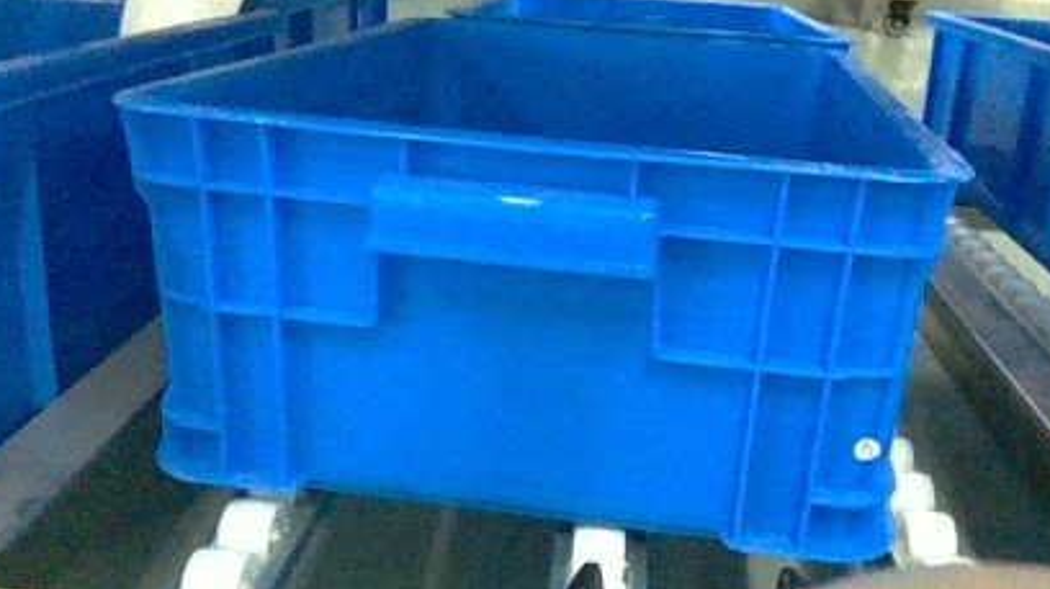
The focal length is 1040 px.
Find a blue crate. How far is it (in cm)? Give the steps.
Location: (477, 279)
Endpoints: (153, 220), (914, 315)
Size in pixels = √((914 - 153)² + (315 - 220)²) = 767 px
Physical size ≈ 29.3 cm
Distance from the camera = focal length × physical size / size in pixels = 1040 × 29.3 / 767 = 39.7 cm
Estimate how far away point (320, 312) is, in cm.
40.3
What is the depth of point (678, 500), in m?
0.428
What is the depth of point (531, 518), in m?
0.463
